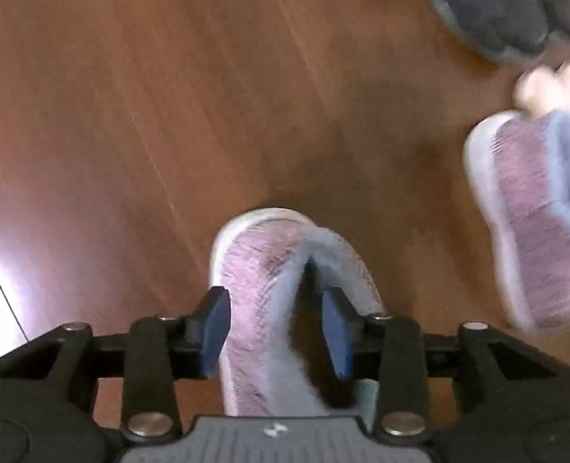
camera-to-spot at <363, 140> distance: 33.4 cm
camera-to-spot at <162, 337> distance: 9.6 cm
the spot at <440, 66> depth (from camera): 35.7 cm
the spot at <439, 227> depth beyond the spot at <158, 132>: 7.8 cm
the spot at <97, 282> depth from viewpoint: 27.6 cm
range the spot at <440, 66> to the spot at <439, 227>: 14.7 cm
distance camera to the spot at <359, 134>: 33.3 cm
